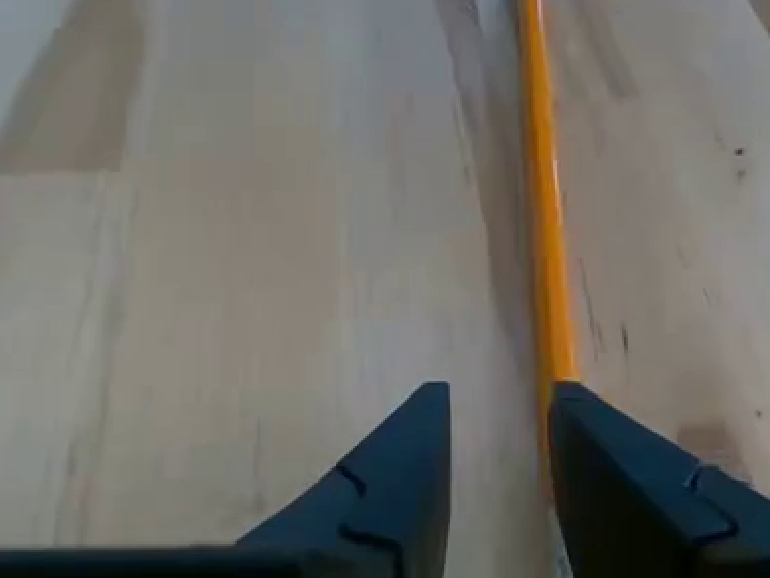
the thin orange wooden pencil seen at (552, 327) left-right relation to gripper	right
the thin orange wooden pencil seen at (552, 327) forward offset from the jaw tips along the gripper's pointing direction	0.029 metres
